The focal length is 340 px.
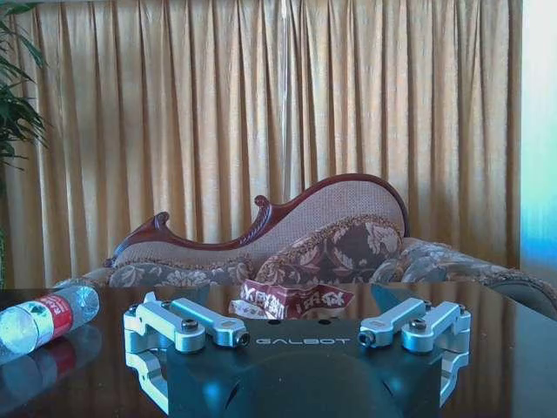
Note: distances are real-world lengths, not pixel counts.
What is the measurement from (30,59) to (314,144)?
6.896ft

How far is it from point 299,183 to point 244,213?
44.7cm

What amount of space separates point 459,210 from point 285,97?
4.849 feet

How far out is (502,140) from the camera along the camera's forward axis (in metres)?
2.376

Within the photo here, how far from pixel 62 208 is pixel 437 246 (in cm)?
247.0

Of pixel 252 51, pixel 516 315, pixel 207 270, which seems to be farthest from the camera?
pixel 252 51

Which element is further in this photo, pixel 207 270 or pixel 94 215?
pixel 94 215

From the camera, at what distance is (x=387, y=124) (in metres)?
2.422

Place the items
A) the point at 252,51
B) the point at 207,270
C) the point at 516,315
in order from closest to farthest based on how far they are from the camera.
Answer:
the point at 516,315
the point at 207,270
the point at 252,51

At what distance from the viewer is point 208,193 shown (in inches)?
95.55

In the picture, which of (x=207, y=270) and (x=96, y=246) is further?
(x=96, y=246)

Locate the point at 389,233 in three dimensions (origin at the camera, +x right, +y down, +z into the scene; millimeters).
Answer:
(544, 107, 1619)

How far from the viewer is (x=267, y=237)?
1888 millimetres

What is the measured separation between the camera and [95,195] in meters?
2.467

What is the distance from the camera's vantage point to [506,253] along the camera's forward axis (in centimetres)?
240.6

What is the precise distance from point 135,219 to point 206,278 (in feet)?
3.630

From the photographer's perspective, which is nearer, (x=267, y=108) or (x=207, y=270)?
(x=207, y=270)

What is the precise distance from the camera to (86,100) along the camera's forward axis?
2.413 meters

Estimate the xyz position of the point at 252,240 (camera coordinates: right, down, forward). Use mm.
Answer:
(-124, 165, 1909)

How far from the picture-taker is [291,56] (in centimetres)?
237.2

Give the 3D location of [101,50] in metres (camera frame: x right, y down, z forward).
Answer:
(-1.227, -1.140, 2.388)

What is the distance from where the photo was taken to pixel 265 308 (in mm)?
510

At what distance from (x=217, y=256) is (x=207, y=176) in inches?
30.95
